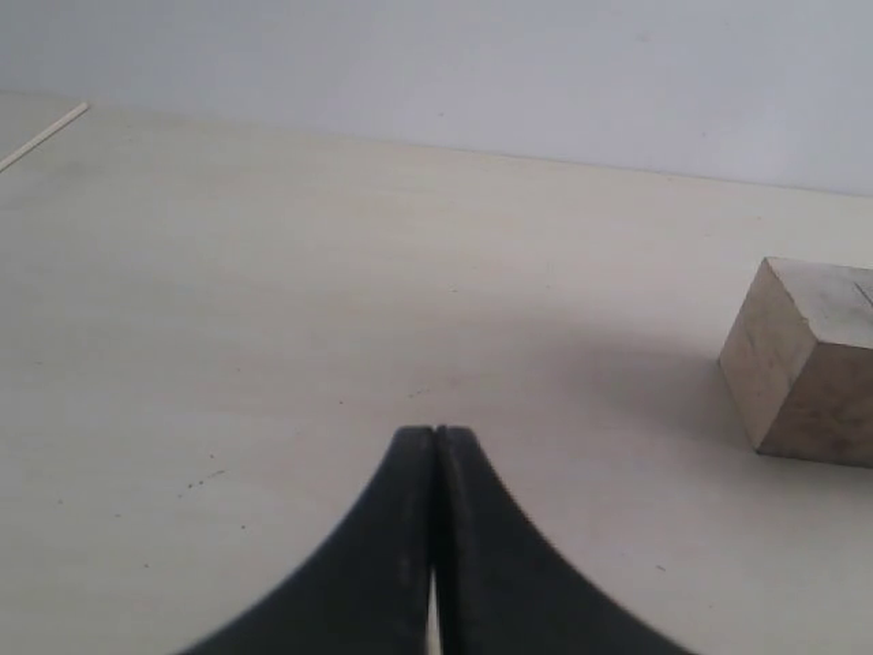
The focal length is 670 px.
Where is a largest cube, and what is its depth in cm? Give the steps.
Location: (795, 360)
Edge pixels: (796, 261), (796, 457)
Apparent span = 457 - 261 = 196 px
True span ~ 10.4 cm
Distance from the camera = focal length * true span / apparent span = 670 * 10.4 / 196 = 35.6 cm
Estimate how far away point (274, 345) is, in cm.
40.3
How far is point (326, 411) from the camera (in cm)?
36.1
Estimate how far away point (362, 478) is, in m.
0.32
